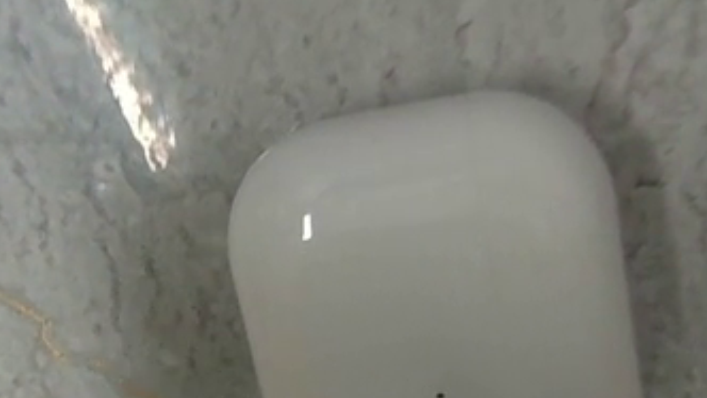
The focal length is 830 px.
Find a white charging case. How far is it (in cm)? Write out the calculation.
Location: (426, 258)
Edges: (257, 372), (628, 319)
Size in the image = sqrt((628 - 257)^2 + (372 - 319)^2) = 375 px
True size ≈ 4.3 cm
Depth = focal length * true size / size in the image = 830 * 4.3 / 375 = 9.5 cm
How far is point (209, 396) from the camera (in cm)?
11.2
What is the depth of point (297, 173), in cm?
9.3
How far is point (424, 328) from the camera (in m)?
0.09
